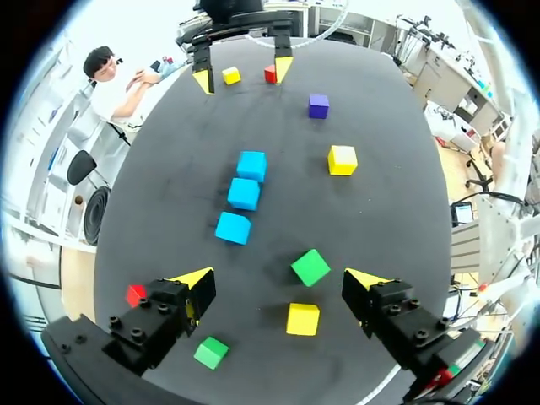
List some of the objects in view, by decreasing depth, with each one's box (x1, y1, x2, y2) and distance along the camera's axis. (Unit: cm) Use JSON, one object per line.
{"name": "yellow cube", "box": [223, 67, 240, 85], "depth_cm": 30.6}
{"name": "red cube", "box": [264, 65, 277, 84], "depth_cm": 28.7}
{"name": "purple cube", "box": [309, 94, 329, 119], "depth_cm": 24.4}
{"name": "blue cube", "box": [237, 151, 267, 183], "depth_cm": 21.7}
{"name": "yellow cube", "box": [327, 145, 358, 176], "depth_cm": 21.0}
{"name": "blue cube", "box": [228, 178, 260, 211], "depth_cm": 20.6}
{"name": "blue cube", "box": [215, 212, 251, 245], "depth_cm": 19.4}
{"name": "green cube", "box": [291, 249, 331, 287], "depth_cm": 17.5}
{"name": "yellow cube", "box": [286, 303, 320, 336], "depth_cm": 15.8}

